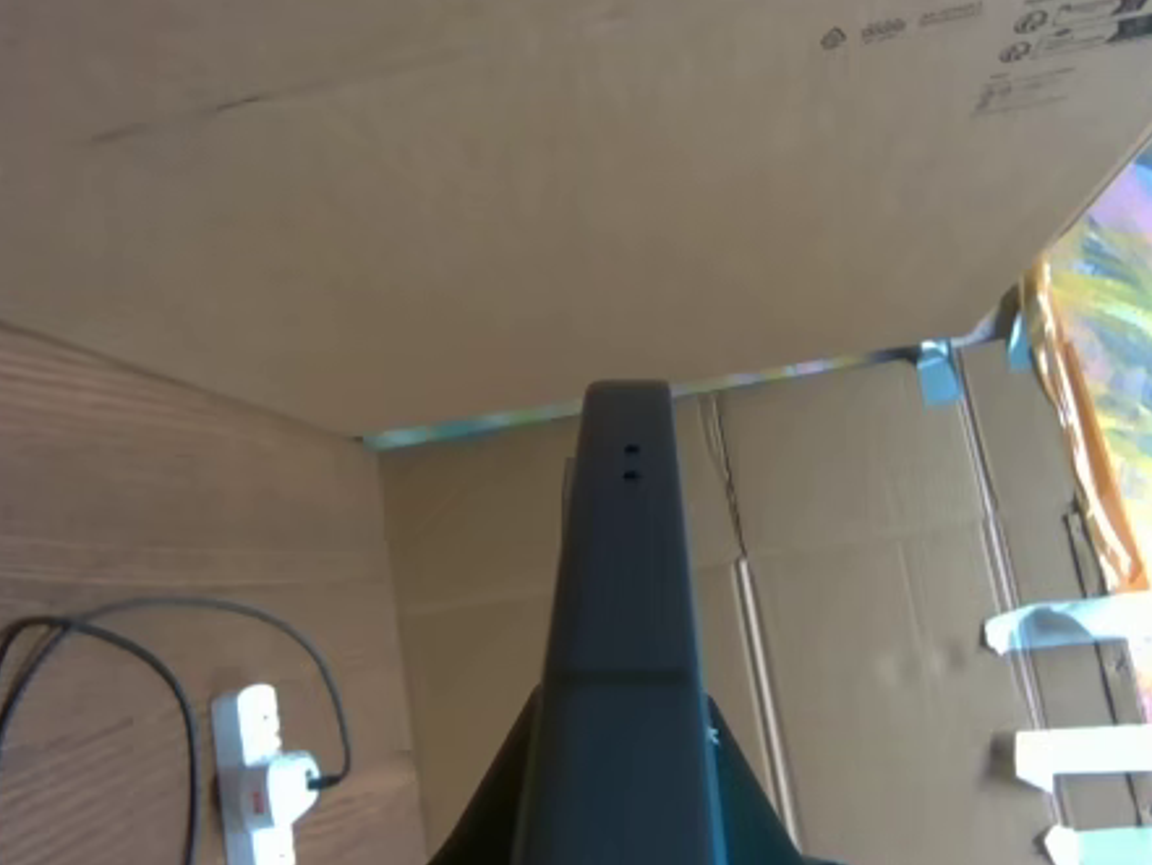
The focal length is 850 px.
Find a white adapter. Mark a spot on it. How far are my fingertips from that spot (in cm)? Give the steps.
Where the fingertips would meet: pixel (628, 728), depth ≈ 9.5 cm
White adapter: pixel (265, 777), depth ≈ 64.3 cm
Forward = object depth − fingertip depth = 64.3 − 9.5 = 54.8 cm
Right of the fingertips ≈ -28.3 cm
Down from the fingertips ≈ 23.3 cm
Straight-line distance = √(forward² + right² + down²) = √(54.8² + (-28.3)² + 23.3²) = 65.9 cm
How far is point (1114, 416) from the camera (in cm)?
101.3
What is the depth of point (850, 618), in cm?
100.7
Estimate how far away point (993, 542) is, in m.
1.00
